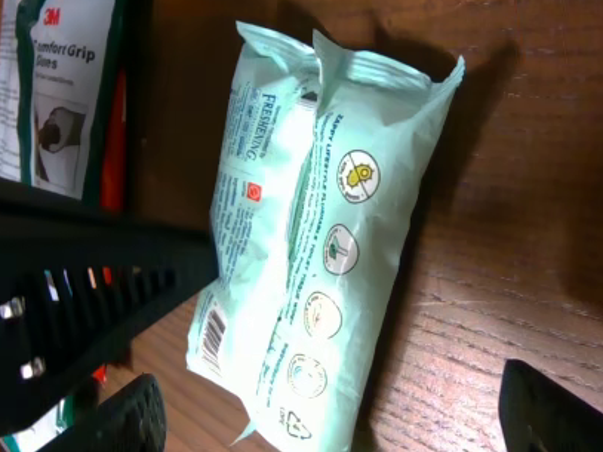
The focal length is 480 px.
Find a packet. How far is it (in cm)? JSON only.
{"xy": [292, 304], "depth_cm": 13.5}
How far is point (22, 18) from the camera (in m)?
0.242
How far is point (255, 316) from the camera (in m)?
0.145
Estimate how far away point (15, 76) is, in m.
0.253
